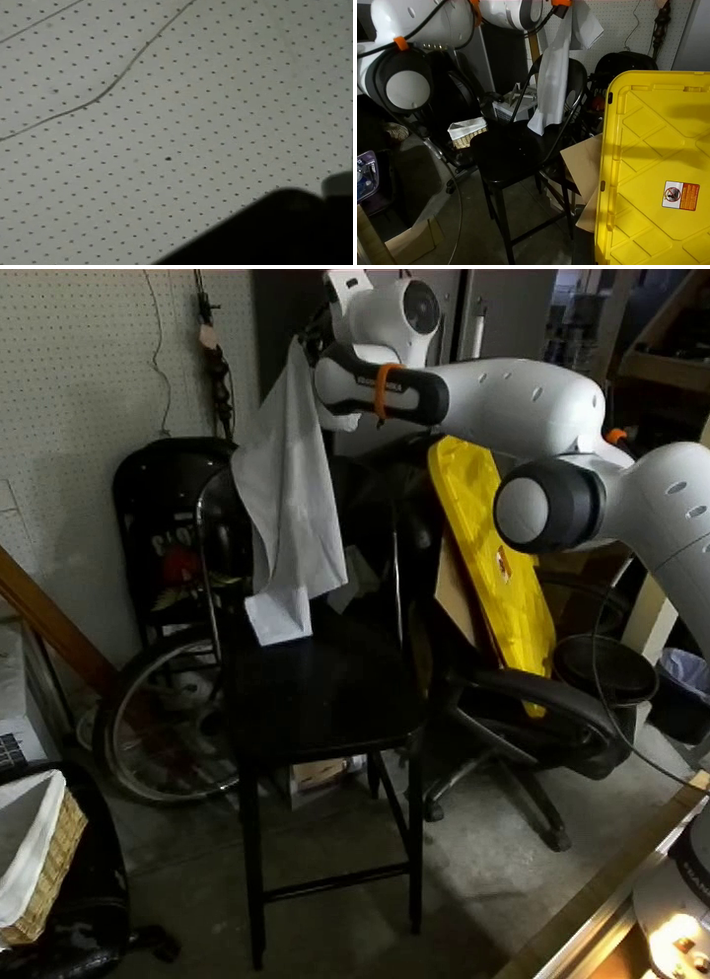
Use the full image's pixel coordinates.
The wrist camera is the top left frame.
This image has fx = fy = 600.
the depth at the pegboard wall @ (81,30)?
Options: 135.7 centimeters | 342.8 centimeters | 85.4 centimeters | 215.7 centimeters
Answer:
85.4 centimeters
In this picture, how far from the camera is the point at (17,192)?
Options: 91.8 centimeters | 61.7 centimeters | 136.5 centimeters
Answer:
91.8 centimeters
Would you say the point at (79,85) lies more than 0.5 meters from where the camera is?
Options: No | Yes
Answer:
Yes
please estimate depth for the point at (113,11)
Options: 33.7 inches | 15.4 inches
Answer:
33.7 inches
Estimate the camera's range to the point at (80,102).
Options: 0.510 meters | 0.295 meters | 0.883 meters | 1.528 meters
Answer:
0.883 meters
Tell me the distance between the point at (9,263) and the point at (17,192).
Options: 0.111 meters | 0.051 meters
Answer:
0.111 meters
